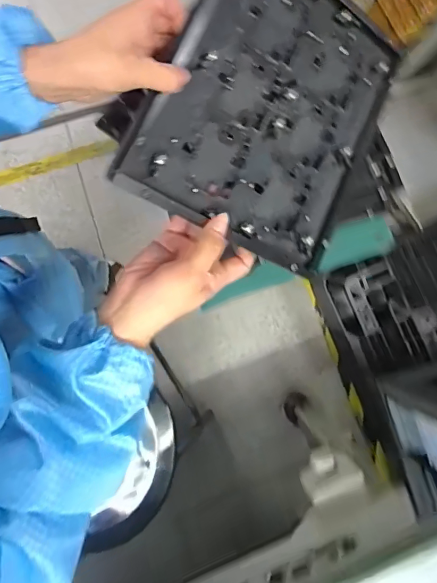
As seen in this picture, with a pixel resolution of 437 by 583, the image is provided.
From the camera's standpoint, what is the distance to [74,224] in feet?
4.084

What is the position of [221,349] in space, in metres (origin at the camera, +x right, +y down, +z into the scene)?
(0.003, 0.130, 1.338)

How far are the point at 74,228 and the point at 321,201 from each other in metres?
0.980

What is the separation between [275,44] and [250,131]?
0.089 metres

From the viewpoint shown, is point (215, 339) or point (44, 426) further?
point (215, 339)

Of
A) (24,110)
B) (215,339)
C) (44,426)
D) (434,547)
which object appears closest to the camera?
(24,110)

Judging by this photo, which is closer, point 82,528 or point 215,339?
point 82,528

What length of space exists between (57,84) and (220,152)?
0.495ft

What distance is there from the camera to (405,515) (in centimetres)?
72.0

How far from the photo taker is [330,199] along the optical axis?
17.14 inches

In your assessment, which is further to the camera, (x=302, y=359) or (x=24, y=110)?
(x=302, y=359)

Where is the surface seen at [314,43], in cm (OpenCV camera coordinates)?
(9.5, -24.5, 36.9)

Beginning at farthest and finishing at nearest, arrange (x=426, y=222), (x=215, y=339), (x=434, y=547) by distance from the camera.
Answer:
(x=215, y=339) > (x=426, y=222) > (x=434, y=547)

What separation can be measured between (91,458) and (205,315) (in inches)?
40.76

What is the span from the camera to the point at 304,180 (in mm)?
417

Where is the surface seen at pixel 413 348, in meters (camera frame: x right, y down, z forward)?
(0.510, 0.113, 1.234)

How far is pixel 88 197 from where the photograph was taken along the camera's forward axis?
4.053 ft

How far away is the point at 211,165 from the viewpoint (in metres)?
0.368

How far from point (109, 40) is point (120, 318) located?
0.723ft

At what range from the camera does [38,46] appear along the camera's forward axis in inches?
11.10

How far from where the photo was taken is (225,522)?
130.8 cm

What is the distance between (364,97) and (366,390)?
109.6 centimetres

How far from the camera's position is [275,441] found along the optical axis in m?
1.319
